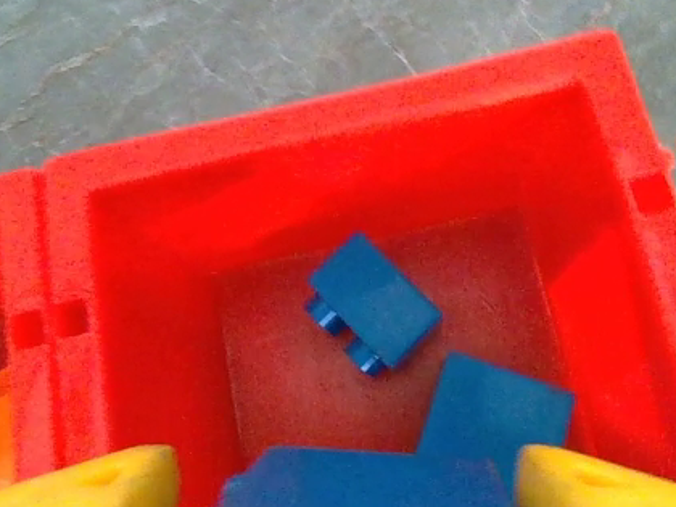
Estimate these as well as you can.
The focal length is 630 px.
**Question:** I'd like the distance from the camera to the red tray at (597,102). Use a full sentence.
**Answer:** The distance between the lens and the red tray at (597,102) is 4.6 inches.

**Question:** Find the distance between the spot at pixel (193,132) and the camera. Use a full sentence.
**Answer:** The spot at pixel (193,132) appears at a camera distance of 5.0 inches.

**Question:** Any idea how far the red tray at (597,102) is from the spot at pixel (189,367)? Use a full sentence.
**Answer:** The straight-line distance between the red tray at (597,102) and the spot at pixel (189,367) is 4.5 inches.

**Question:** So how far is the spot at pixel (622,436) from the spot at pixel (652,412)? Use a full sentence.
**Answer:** A string stretched from the spot at pixel (622,436) to the spot at pixel (652,412) would measure 1.0 inches.

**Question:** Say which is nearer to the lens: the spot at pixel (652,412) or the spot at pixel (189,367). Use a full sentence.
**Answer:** The nearer to the camera, of the spot at pixel (652,412) and the spot at pixel (189,367), is the spot at pixel (652,412).

